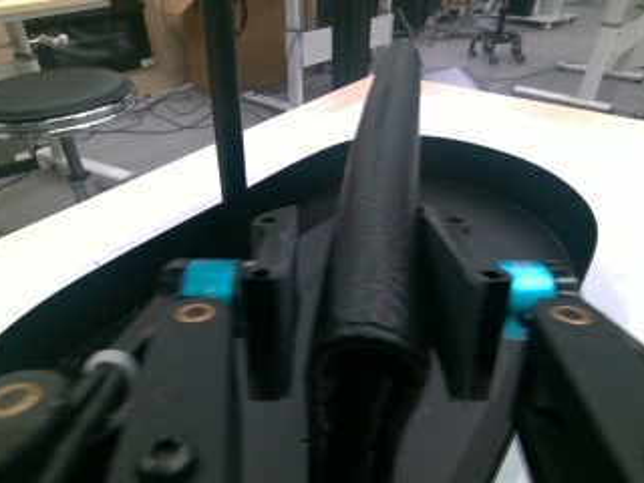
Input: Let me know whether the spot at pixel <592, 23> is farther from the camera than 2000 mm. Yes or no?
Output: yes
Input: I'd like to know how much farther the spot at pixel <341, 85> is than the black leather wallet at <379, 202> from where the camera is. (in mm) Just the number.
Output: 1157
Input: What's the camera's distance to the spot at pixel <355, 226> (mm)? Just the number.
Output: 102
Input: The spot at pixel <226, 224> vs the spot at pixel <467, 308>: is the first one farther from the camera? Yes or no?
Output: yes
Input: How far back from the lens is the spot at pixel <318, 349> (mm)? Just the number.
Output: 78
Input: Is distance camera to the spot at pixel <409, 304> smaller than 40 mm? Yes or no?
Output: no
